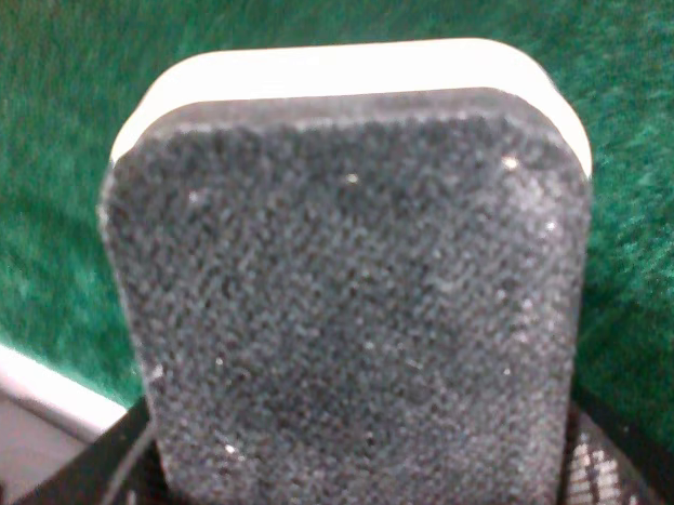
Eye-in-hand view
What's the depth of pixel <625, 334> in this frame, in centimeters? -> 26.6cm
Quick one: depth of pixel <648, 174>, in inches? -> 9.6in
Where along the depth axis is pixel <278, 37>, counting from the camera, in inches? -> 10.6in
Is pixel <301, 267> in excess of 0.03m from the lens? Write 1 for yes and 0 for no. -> 1
